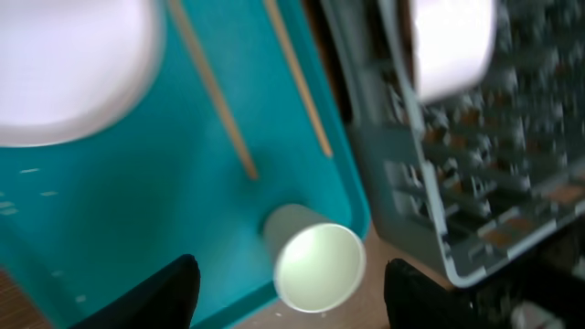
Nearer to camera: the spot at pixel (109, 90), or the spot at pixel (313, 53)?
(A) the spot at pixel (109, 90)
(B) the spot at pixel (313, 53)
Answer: (A)
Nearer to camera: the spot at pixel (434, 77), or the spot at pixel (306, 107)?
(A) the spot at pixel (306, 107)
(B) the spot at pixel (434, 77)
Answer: (B)
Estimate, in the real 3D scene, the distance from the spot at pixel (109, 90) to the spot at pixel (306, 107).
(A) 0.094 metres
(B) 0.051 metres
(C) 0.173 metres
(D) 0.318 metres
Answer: (C)
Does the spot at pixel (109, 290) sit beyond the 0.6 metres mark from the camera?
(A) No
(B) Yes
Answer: (A)
